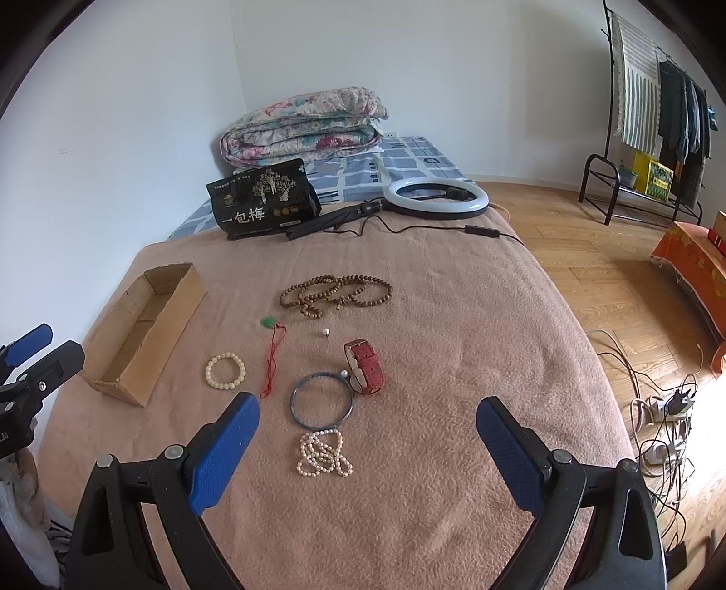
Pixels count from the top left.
Seen from the camera, the spot at pixel column 275, row 507 lies at a depth of 20.6 cm.
Seen from the camera, the spot at pixel column 581, row 328 lies at a depth of 31.7 cm.
Seen from the camera, the spot at pixel column 553, row 193 lies at a depth of 143.2 cm.
Seen from the camera, the spot at pixel column 321, row 317 lies at a depth of 37.3 cm.
Seen from the camera, the spot at pixel column 190, row 281 lies at a depth of 40.0 cm.
